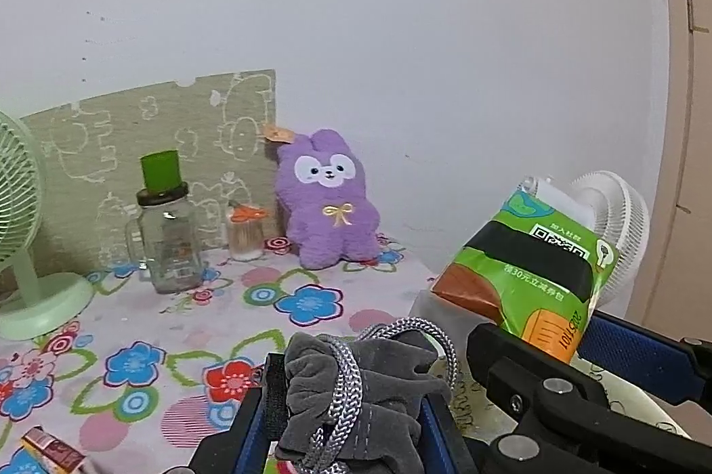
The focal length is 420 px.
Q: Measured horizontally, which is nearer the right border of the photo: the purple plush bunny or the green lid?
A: the purple plush bunny
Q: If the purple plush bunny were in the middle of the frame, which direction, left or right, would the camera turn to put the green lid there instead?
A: left
